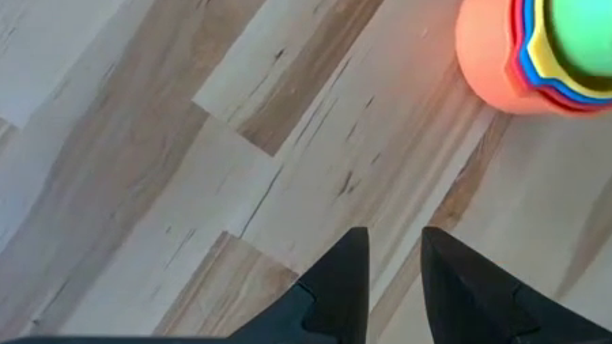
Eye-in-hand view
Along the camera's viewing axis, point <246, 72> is 0.205 m out.
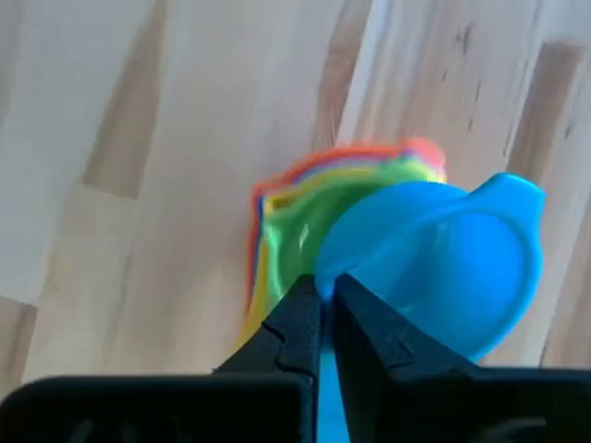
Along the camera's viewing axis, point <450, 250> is 0.121 m out.
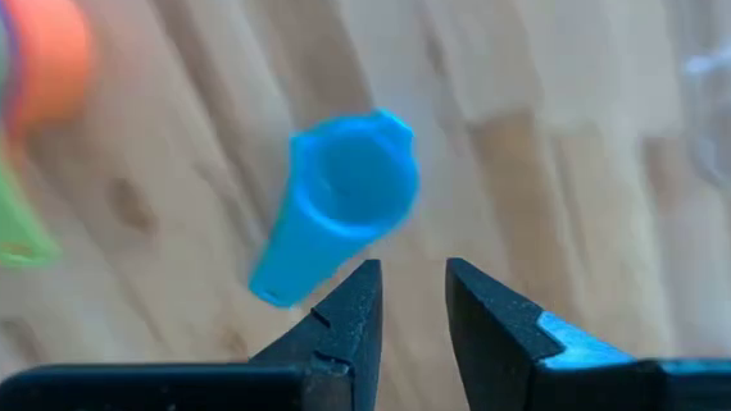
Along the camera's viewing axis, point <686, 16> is 0.217 m out.
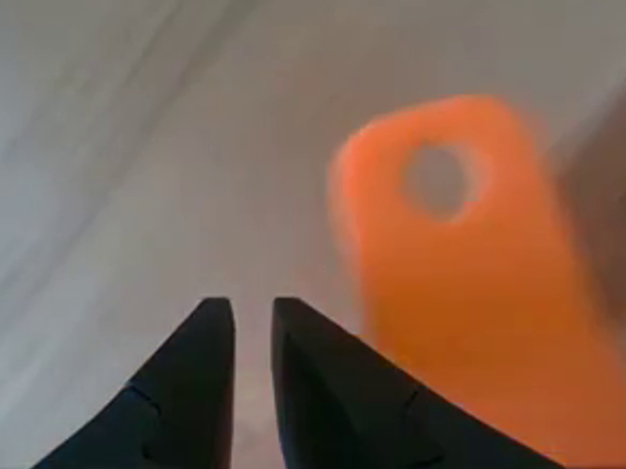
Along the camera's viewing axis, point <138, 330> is 0.156 m out.
